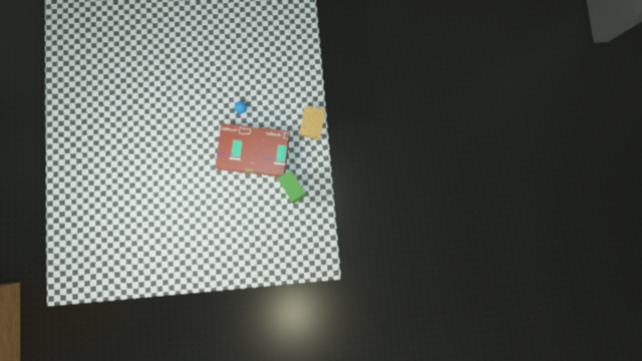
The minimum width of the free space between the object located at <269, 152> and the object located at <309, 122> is 3.0 cm.
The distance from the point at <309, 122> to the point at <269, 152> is 15.8 cm.
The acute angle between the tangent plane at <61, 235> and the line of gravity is 90°.
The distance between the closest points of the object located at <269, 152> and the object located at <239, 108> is 4.4 cm.
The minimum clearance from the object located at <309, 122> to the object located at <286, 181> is 12.6 cm.
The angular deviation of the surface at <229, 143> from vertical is 90°.
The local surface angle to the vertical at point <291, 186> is 90°.
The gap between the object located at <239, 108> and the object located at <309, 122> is 17.7 cm.
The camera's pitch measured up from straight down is 7°.
